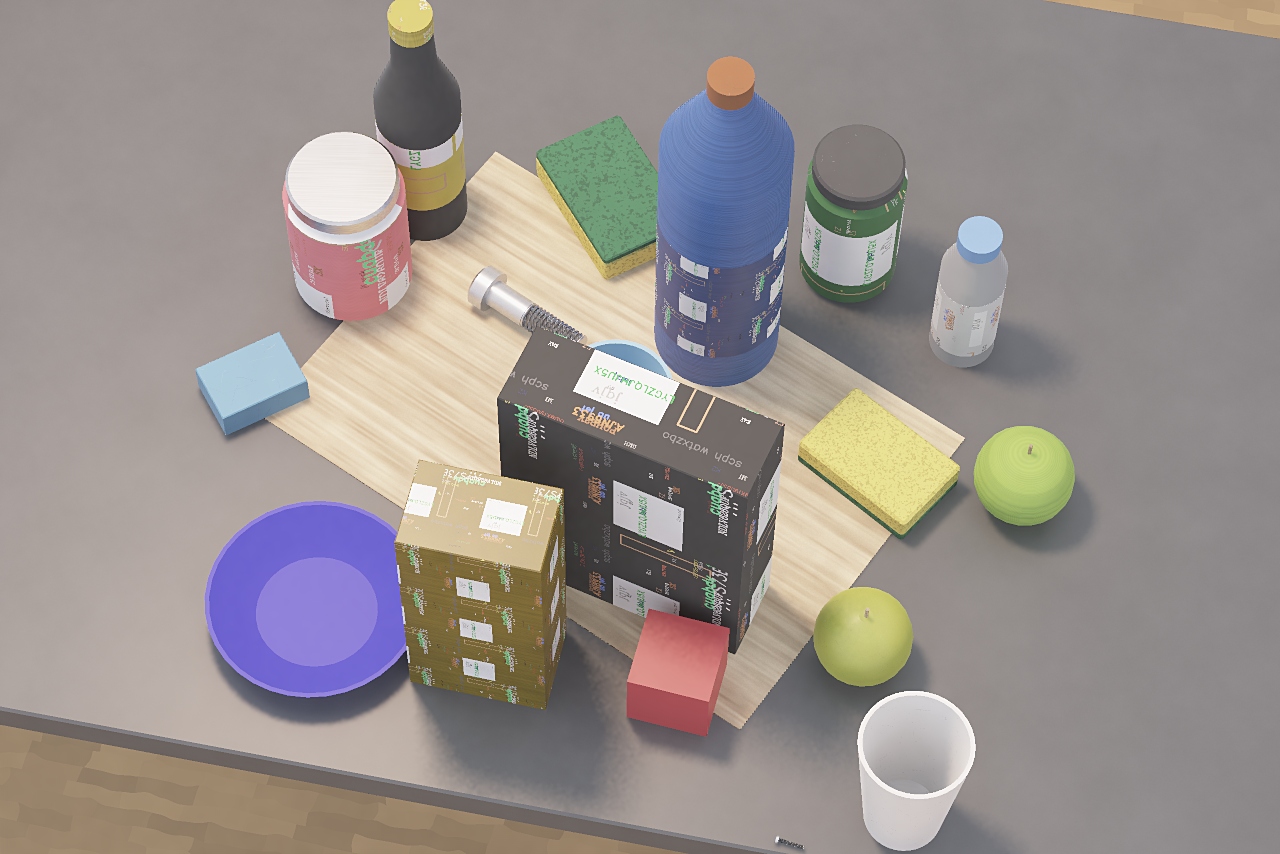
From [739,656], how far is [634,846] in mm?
677

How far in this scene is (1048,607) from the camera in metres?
2.255

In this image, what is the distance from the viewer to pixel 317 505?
2.260 meters

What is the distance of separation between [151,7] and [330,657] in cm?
56.3

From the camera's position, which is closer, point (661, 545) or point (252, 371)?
point (661, 545)

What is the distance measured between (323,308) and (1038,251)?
51.4 cm

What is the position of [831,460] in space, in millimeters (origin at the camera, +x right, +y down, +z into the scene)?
(131, 23, 2280)

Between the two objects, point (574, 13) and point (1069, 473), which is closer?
point (1069, 473)

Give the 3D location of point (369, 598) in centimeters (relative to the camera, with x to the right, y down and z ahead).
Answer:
(-18.3, 11.6, 224.9)

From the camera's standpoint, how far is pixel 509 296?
2.342 meters

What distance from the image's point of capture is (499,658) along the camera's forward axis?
2.159 metres

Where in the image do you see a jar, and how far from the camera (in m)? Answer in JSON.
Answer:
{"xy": [347, 226], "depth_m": 2.254}

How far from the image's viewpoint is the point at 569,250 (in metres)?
2.391

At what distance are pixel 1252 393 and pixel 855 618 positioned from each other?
0.361m

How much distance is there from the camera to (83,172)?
7.945ft

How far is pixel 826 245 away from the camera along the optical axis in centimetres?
231.2

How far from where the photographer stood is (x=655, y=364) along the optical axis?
2250mm

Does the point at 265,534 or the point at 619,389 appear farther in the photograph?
the point at 265,534
